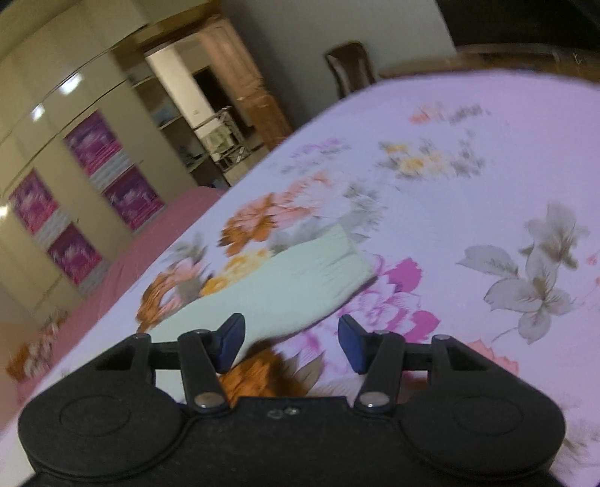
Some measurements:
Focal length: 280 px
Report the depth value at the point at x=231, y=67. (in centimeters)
245.0 centimeters
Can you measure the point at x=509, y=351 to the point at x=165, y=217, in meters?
1.855 meters
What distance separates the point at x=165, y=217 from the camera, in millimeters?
1668 millimeters
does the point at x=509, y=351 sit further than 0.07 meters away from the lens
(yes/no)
Yes
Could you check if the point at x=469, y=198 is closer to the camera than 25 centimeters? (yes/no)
Yes
